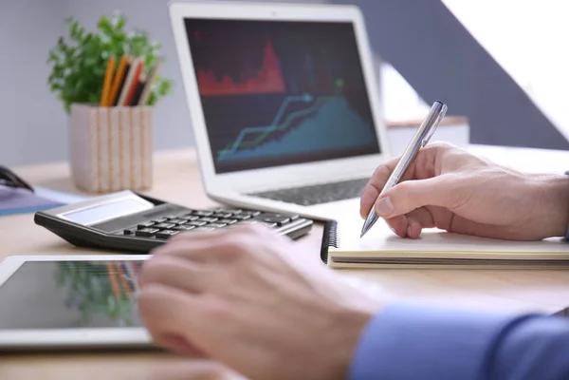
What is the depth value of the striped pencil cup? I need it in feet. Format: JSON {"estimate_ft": 4.2}
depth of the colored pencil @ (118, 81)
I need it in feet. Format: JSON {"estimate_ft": 4.2}
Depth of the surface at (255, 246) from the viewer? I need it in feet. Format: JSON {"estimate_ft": 2.5}
